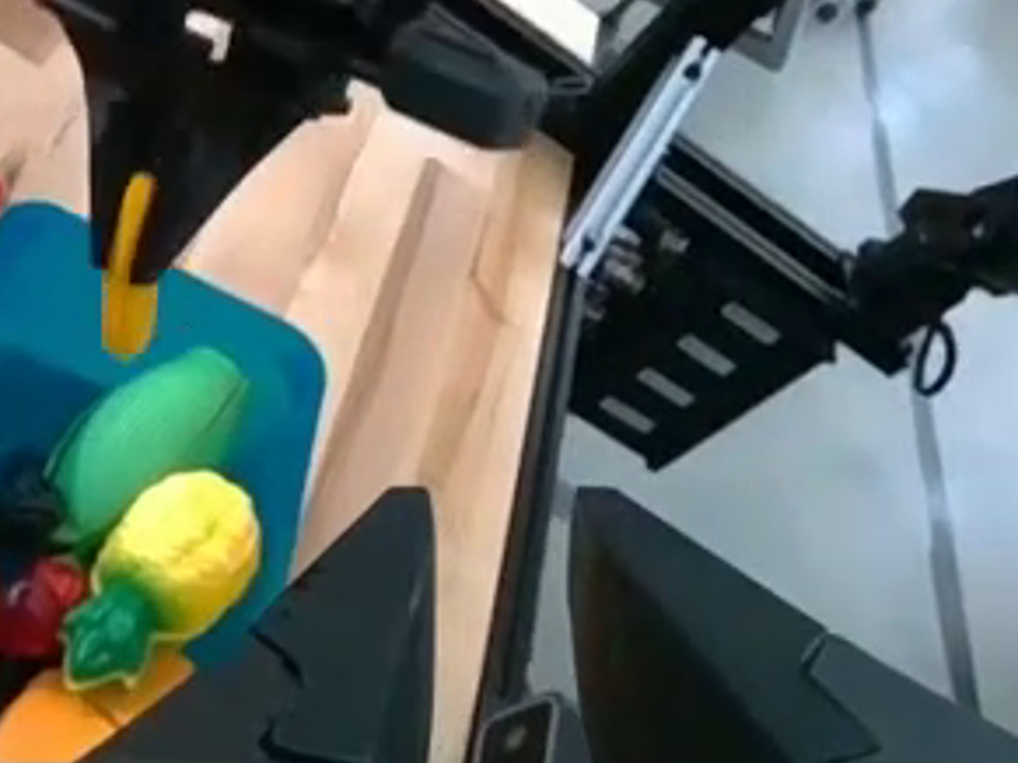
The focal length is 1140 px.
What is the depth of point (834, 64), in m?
3.65
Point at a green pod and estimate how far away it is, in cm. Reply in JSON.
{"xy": [155, 428], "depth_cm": 39.0}
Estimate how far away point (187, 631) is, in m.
0.35
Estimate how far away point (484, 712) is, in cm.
45.6
